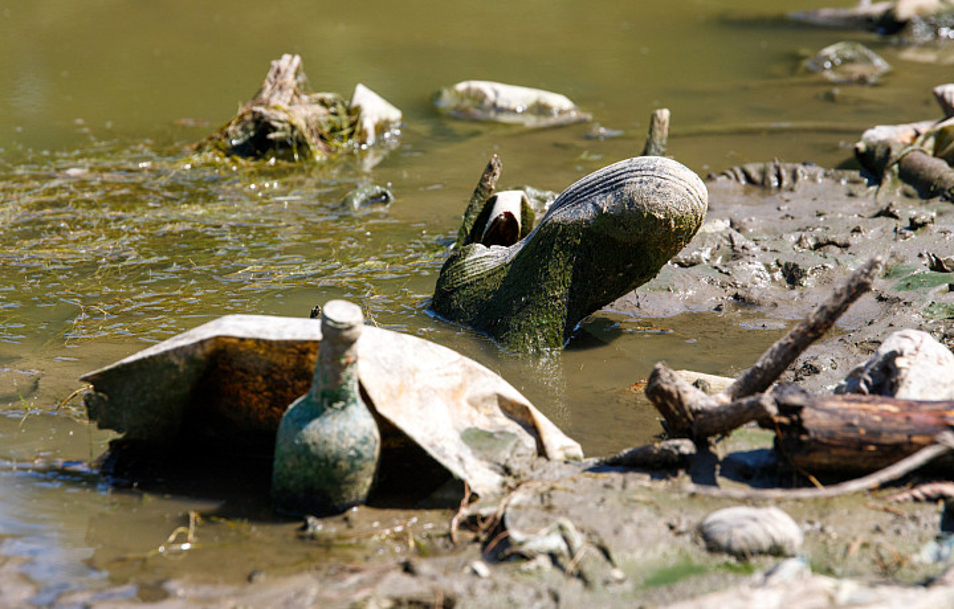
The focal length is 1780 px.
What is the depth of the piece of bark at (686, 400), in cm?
642.2
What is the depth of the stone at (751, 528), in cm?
536.7
